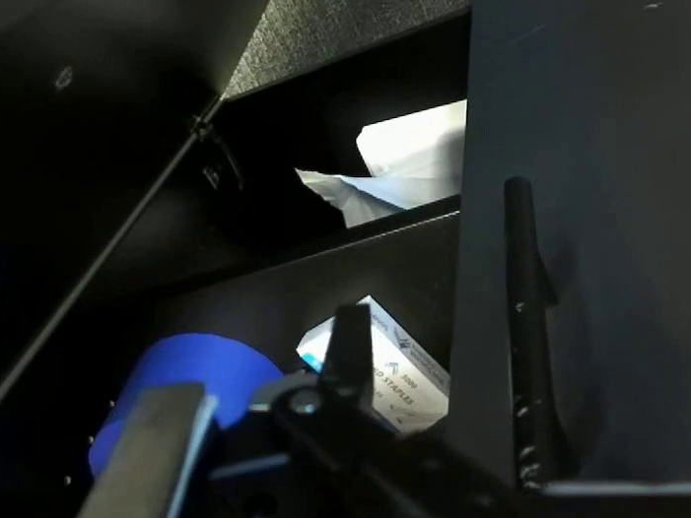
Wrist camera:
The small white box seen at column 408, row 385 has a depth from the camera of 18.2 inches.
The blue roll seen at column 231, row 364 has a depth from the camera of 19.0 inches.
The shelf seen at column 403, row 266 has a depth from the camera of 17.6 inches.
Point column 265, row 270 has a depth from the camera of 18.5 inches.
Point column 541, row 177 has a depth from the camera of 13.9 inches.
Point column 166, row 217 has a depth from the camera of 26.6 inches.
